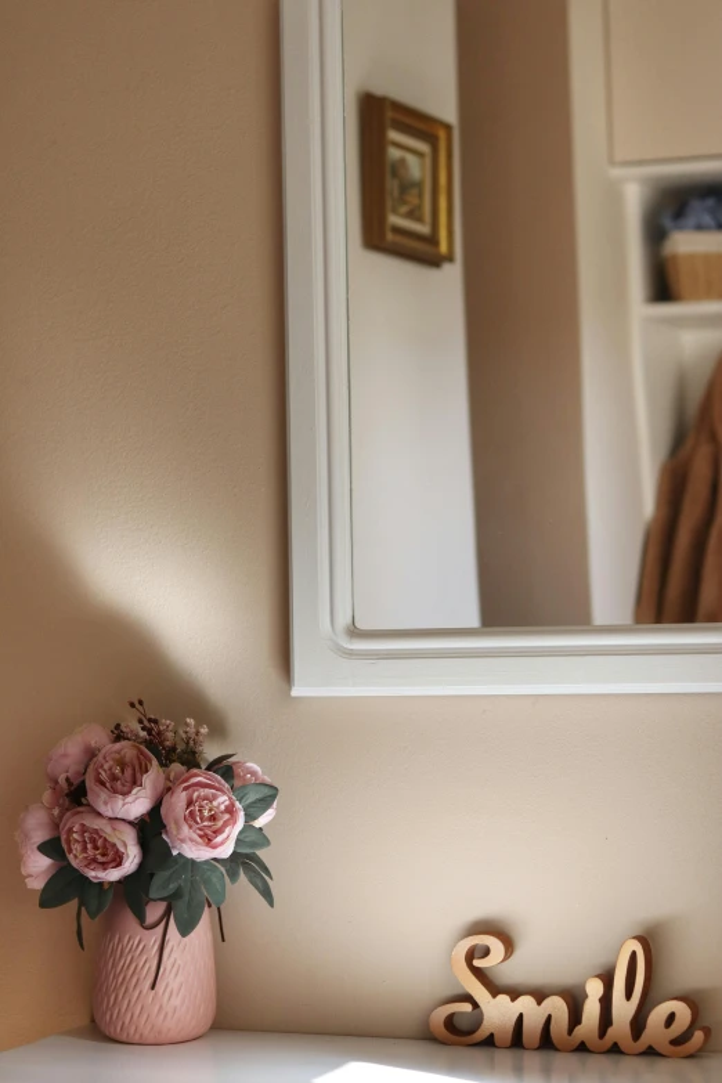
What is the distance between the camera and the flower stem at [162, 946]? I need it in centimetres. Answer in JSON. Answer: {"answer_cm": 176}
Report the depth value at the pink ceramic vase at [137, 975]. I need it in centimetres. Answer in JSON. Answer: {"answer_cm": 176}
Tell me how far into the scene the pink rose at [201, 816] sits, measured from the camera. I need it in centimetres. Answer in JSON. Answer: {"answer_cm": 170}
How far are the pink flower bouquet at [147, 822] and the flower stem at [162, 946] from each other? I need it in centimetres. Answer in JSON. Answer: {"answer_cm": 12}
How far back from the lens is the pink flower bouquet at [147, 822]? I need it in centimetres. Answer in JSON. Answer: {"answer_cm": 176}
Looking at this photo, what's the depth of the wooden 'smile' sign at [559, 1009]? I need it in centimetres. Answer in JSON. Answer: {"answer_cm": 174}
